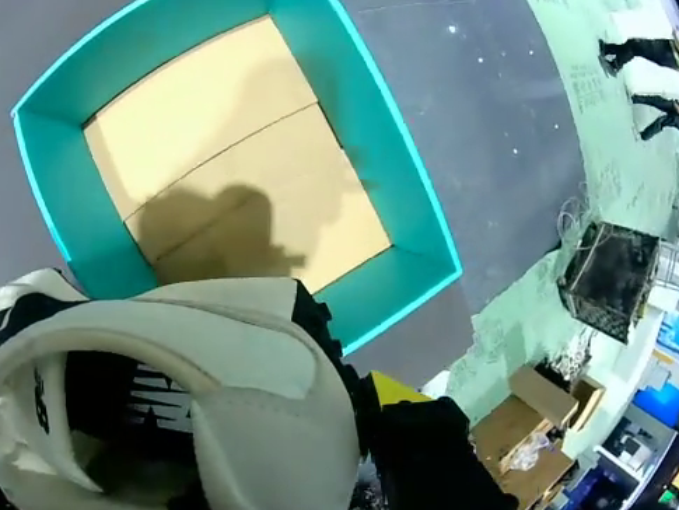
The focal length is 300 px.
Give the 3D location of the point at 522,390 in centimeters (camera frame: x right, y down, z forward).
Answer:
(136.1, 98.9, 172.4)

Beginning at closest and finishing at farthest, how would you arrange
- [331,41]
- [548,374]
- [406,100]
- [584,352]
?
1. [331,41]
2. [406,100]
3. [548,374]
4. [584,352]

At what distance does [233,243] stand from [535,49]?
1881mm

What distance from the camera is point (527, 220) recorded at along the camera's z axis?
1459 millimetres

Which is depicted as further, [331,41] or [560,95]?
[560,95]

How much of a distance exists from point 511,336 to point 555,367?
2.928 feet

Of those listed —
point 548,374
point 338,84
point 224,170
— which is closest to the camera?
point 338,84

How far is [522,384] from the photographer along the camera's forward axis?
1.761 metres

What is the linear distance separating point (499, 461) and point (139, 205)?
7.794ft

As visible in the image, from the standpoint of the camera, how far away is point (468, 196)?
50.67 inches

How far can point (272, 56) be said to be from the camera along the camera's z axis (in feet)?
0.965

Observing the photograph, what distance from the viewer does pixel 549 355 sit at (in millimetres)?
1973

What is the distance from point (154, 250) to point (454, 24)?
57.22 inches

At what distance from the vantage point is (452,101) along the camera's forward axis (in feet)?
3.557

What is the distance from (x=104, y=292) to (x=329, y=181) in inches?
10.89

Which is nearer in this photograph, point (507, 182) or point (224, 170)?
point (224, 170)

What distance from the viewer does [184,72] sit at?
10.56 inches

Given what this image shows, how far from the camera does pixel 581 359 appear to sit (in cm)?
226.8

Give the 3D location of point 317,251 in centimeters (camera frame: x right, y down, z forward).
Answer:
(-2.8, -0.5, 37.1)

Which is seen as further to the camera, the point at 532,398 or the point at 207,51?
the point at 532,398

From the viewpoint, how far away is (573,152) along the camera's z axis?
1394 millimetres

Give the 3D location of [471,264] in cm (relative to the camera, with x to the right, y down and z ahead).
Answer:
(66.9, 4.2, 140.8)

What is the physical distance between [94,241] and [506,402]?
8.372 ft
